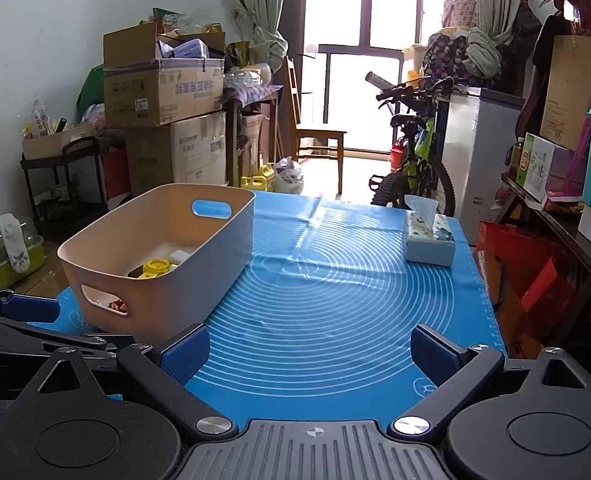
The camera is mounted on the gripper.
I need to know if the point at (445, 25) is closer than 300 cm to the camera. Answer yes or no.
yes
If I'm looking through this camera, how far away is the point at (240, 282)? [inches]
20.6 in
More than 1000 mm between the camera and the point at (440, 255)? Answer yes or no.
no
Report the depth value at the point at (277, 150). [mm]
2270 mm
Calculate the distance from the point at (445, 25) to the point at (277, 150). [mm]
1721 mm
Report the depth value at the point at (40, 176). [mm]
1113 mm
